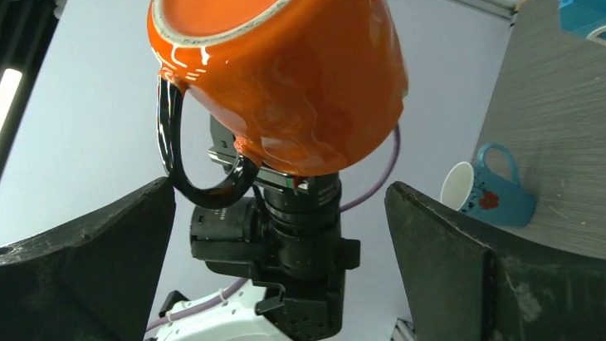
**With image rows numbered from the top starting at zero, is the row number of the cup at (x=490, y=197) smaller than that of the orange mug at (x=272, y=32)?**
no

**In the camera view, does sliding the cup at (x=490, y=197) toward the orange mug at (x=272, y=32) mean moving it right or left?**
left

**If the gripper must move toward the cup at (x=490, y=197), should it shift right or left in this view?**
right

**With only the camera's flash lighting them and equally reflective surfaces, which should I tell someone will look brighter, the orange mug at (x=272, y=32) or the cup at (x=490, y=197)?**
the orange mug

